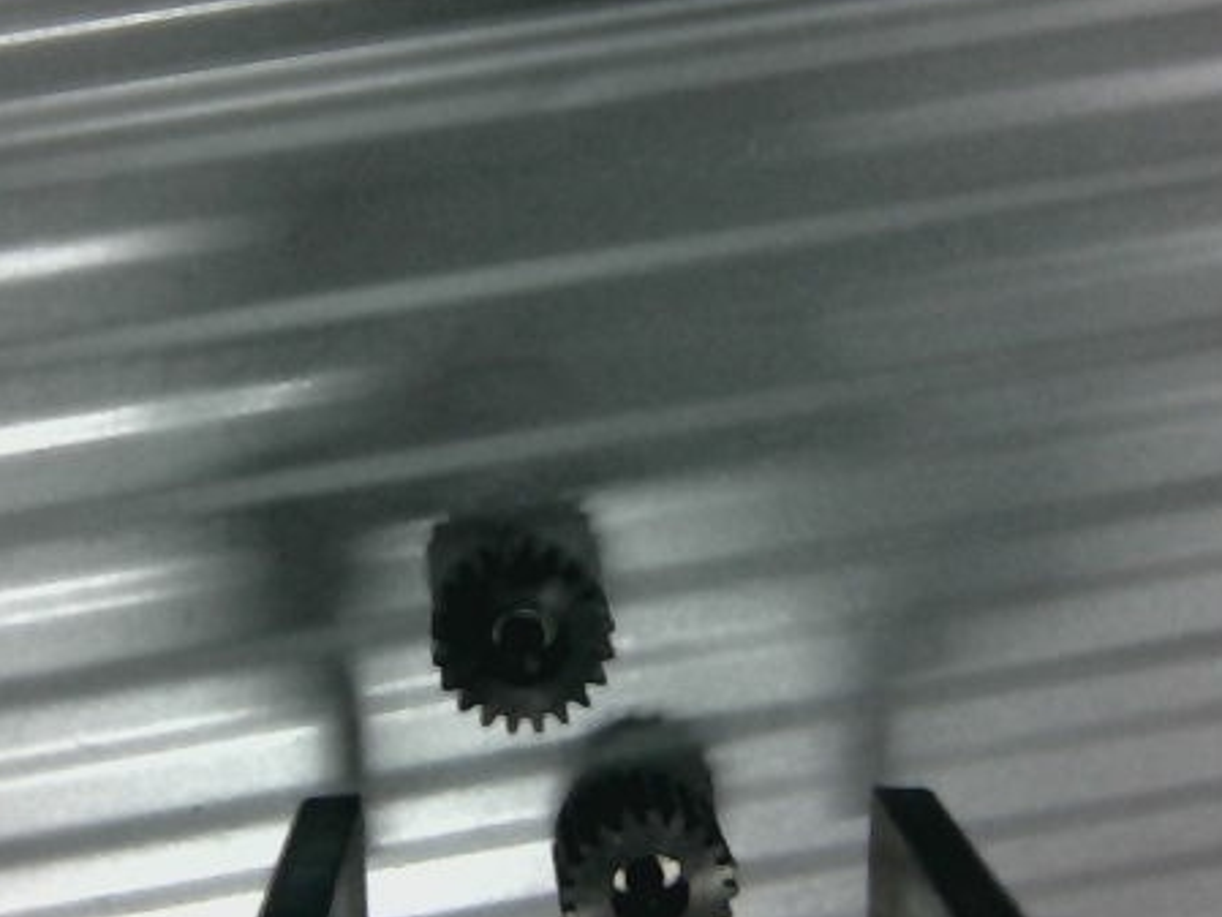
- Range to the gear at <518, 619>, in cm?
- About 14.9 cm.
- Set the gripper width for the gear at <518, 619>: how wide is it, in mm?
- About 20 mm.
